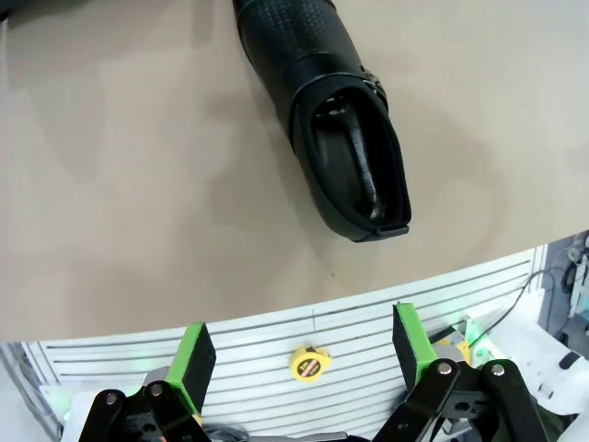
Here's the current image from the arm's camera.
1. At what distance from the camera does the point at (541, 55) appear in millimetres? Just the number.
331
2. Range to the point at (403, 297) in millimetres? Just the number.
534
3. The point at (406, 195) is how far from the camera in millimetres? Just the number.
247
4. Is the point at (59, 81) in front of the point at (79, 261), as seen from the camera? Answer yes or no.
yes
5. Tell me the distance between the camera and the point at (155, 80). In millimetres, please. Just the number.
262
